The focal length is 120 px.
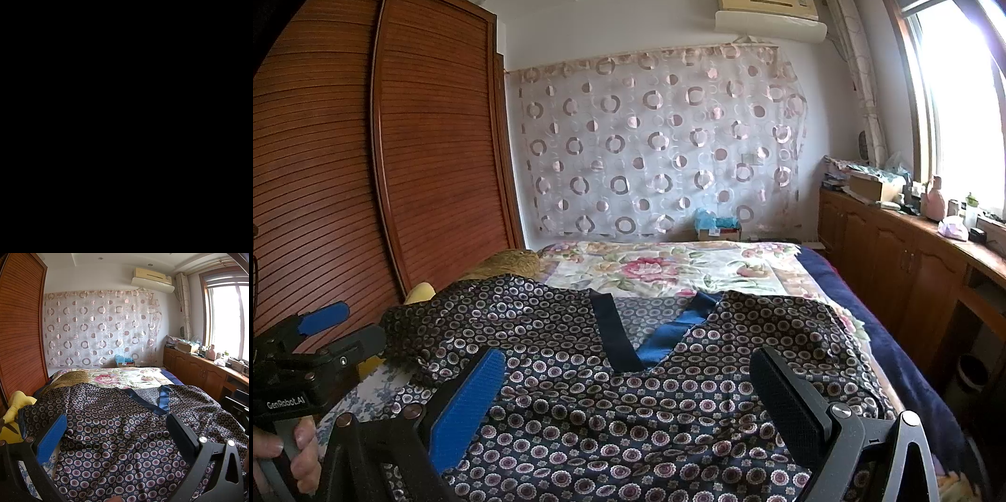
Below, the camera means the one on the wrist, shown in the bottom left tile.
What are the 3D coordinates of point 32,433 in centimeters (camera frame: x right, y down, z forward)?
(-22.3, 13.6, 19.9)

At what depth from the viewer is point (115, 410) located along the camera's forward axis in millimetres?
344

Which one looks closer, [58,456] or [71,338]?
[58,456]

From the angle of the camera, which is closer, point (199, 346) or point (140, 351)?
point (199, 346)

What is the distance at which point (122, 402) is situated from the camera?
1.285 ft

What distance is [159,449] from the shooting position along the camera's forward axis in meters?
0.222

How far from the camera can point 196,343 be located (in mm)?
1747

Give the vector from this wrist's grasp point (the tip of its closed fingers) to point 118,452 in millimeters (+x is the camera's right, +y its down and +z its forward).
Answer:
(-1, 114, 80)

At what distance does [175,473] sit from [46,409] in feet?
1.102

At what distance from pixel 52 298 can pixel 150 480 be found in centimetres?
253.2

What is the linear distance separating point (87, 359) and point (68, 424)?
1978 millimetres

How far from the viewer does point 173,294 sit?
1.943 meters

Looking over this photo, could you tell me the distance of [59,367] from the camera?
2.001 m

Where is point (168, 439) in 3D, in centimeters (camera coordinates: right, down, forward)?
(10.9, 15.0, 24.7)

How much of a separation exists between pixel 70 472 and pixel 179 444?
0.681ft

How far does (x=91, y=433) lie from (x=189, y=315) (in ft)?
8.131

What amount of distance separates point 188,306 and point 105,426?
8.143 ft

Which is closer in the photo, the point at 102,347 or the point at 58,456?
the point at 58,456

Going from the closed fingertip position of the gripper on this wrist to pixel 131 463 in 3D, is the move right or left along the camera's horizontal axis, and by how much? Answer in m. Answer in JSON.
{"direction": "right", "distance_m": 0.027}

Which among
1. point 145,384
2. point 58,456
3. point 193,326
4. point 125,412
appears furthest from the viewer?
point 193,326

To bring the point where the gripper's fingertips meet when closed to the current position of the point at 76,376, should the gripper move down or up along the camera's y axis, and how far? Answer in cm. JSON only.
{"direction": "up", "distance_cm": 4.2}

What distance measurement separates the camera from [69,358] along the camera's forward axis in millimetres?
1996

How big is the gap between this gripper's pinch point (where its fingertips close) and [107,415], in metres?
0.192

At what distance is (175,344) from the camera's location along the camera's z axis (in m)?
2.032

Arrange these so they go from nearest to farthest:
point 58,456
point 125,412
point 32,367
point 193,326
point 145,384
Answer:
point 58,456
point 125,412
point 32,367
point 145,384
point 193,326

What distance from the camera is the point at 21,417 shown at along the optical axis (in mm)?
206

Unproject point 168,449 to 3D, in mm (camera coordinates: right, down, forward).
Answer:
(104, 161, 221)
